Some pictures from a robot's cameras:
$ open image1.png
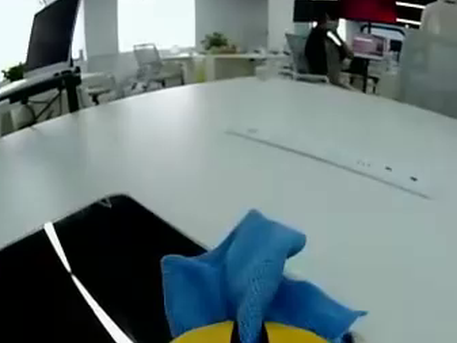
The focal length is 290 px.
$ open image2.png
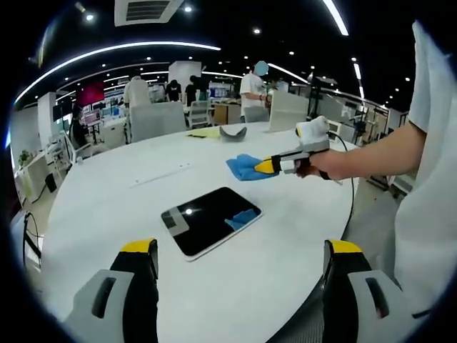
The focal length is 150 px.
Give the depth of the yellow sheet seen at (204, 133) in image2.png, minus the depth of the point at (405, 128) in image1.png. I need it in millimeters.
585 millimeters
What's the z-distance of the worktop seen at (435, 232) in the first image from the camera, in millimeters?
190 millimeters
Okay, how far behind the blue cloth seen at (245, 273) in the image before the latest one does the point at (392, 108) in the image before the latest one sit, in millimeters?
511 millimeters
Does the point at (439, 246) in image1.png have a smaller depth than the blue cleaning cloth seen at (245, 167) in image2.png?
yes
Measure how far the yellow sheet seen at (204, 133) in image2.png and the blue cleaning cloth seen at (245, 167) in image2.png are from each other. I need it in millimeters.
801 millimeters
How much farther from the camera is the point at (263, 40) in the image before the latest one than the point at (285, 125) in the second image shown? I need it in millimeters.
4923 millimeters
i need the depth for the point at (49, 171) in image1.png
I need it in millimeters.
319 millimeters
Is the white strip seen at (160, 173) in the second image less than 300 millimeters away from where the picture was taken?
no
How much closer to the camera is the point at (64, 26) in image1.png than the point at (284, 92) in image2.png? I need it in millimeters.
522 millimeters
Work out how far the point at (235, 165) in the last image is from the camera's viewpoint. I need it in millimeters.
378 millimeters
